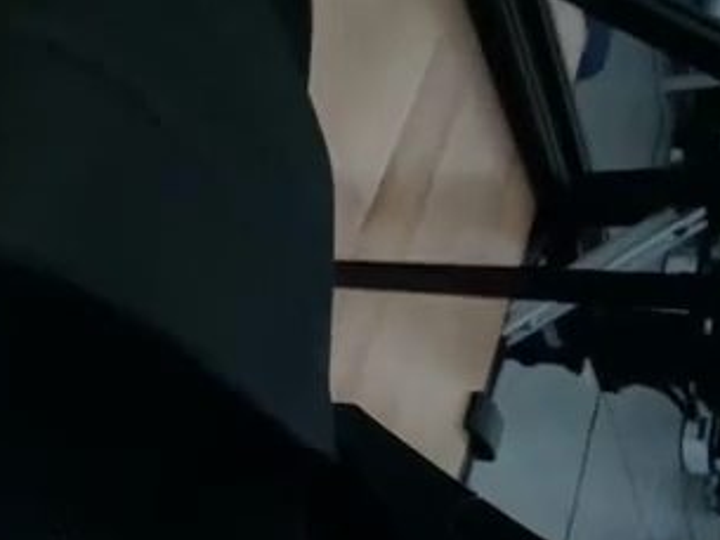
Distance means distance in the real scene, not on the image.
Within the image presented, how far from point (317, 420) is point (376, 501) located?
1.4cm

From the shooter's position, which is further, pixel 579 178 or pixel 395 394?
pixel 579 178

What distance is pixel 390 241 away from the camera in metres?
0.405

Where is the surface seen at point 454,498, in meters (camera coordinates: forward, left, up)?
(0.076, -0.009, -0.022)

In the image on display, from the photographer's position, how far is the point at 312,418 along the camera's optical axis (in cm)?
8.6

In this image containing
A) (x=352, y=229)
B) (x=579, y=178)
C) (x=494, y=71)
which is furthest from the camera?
(x=579, y=178)

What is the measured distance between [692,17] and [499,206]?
0.518 ft

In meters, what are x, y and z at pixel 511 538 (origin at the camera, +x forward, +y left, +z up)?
(0.068, -0.013, -0.024)

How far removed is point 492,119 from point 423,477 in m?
0.468

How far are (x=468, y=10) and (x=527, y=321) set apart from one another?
216 millimetres

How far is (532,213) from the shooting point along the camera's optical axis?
24.08 inches

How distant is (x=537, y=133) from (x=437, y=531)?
0.519 metres

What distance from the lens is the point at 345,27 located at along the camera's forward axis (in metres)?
0.360

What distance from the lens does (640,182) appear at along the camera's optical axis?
57.4 centimetres

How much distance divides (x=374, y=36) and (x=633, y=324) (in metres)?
0.497

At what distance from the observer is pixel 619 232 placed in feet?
1.907

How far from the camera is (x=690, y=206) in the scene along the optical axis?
56.3 cm

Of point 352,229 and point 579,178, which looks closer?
point 352,229

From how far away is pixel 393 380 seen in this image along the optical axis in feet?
1.354

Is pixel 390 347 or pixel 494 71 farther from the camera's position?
pixel 494 71

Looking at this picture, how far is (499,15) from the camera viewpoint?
0.483 meters

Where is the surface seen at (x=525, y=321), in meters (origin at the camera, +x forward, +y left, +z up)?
(0.565, -0.114, -0.038)

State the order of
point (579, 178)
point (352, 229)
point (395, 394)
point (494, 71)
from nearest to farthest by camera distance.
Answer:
1. point (352, 229)
2. point (395, 394)
3. point (494, 71)
4. point (579, 178)
